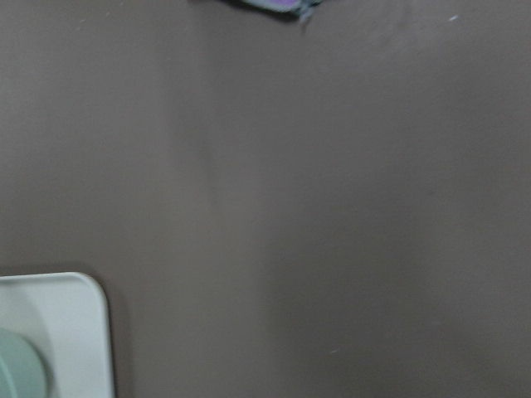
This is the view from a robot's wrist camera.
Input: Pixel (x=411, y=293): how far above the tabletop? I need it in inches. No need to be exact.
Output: 0 in
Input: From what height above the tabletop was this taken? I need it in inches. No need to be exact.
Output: 12 in
